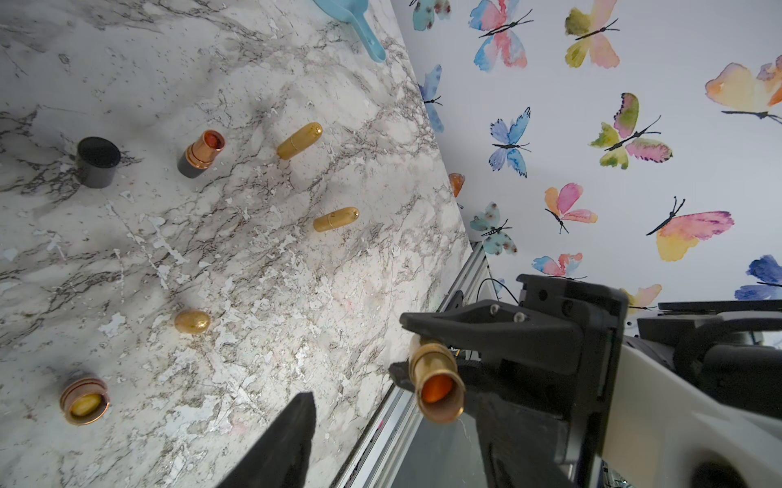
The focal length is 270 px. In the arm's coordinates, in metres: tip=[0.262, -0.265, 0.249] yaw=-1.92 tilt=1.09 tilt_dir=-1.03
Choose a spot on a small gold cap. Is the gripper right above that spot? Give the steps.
Small gold cap: pixel (192, 322)
Going straight down, the gripper lands at: (187, 364)
Error right in the picture ≈ -0.010 m
Error up in the picture ≈ 0.031 m
Picture right, in the arm's axes = (cos(yaw), sin(yaw)) = (cos(-1.92), sin(-1.92)) = (-0.342, -0.940)
Picture up, in the arm's axes = (-sin(yaw), cos(yaw)) = (0.940, -0.342)
Move = error right × picture right + error up × picture up = -0.010 × (-0.342, -0.940) + 0.031 × (0.940, -0.342) = (0.033, -0.001) m
Goal = tip + move = (0.262, -0.265) + (0.033, -0.001) = (0.295, -0.266) m
Distance to move = √(0.033² + (-0.001)²) = 0.033 m
Lined up (within 0.02 m)? 0.033 ≥ 0.02, so no
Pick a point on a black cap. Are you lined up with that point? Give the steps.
Black cap: pixel (97, 161)
Going straight down, the gripper lands at: (187, 364)
Error right in the picture ≈ -0.085 m
Error up in the picture ≈ 0.125 m
Picture right, in the arm's axes = (cos(yaw), sin(yaw)) = (cos(-1.92), sin(-1.92)) = (-0.342, -0.940)
Picture up, in the arm's axes = (-sin(yaw), cos(yaw)) = (0.940, -0.342)
Move = error right × picture right + error up × picture up = -0.085 × (-0.342, -0.940) + 0.125 × (0.940, -0.342) = (0.147, 0.037) m
Goal = tip + move = (0.262, -0.265) + (0.147, 0.037) = (0.409, -0.228) m
Distance to move = √(0.147² + 0.037²) = 0.152 m
Lined up (within 0.02 m)? 0.152 ≥ 0.02, so no
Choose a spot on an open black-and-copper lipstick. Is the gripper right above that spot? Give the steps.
Open black-and-copper lipstick: pixel (200, 153)
Going straight down, the gripper lands at: (187, 364)
Error right in the picture ≈ -0.034 m, after correcting for the viewing angle (in raw pixels, the point is right of the landing spot)
Error up in the picture ≈ 0.155 m
Picture right, in the arm's axes = (cos(yaw), sin(yaw)) = (cos(-1.92), sin(-1.92)) = (-0.342, -0.940)
Picture up, in the arm's axes = (-sin(yaw), cos(yaw)) = (0.940, -0.342)
Move = error right × picture right + error up × picture up = -0.034 × (-0.342, -0.940) + 0.155 × (0.940, -0.342) = (0.157, -0.021) m
Goal = tip + move = (0.262, -0.265) + (0.157, -0.021) = (0.419, -0.286) m
Distance to move = √(0.157² + (-0.021)²) = 0.158 m
Lined up (within 0.02 m)? 0.158 ≥ 0.02, so no
